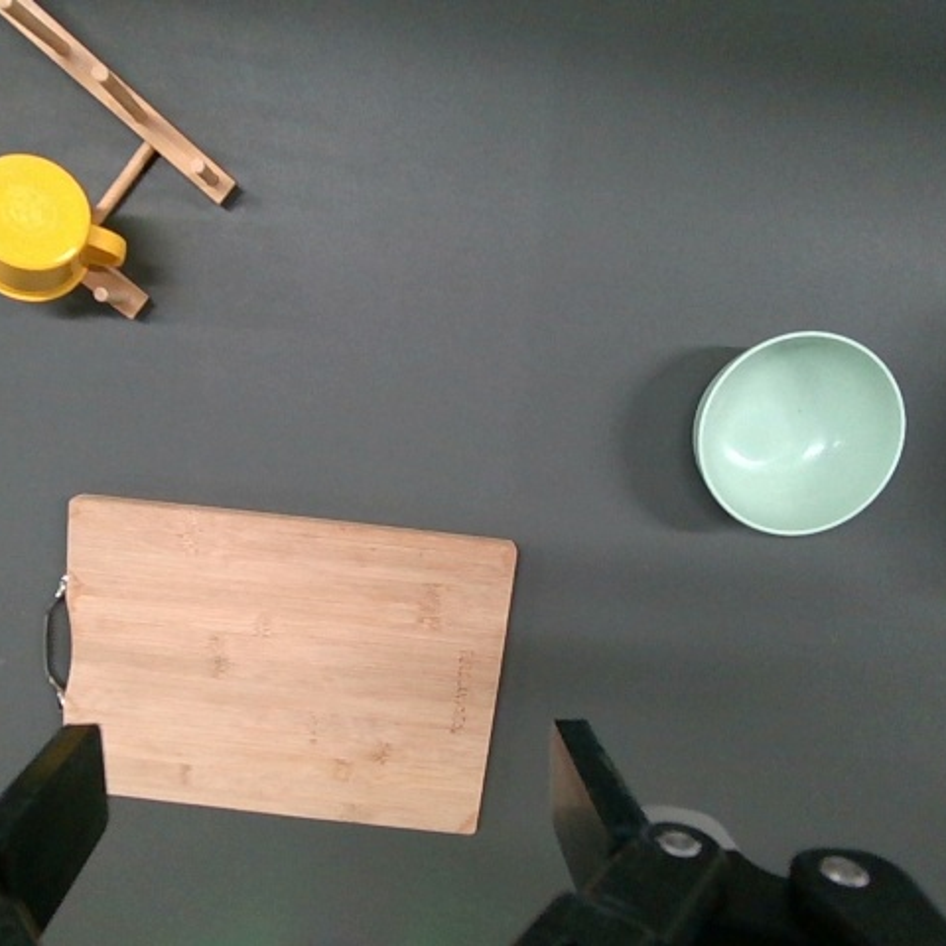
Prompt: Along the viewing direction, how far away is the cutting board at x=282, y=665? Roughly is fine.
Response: 58 centimetres, roughly.

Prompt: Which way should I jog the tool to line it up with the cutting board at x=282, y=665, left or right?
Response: Left.

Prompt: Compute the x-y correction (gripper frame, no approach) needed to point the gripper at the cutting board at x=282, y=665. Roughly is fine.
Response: It's 6 centimetres left and 11 centimetres down.

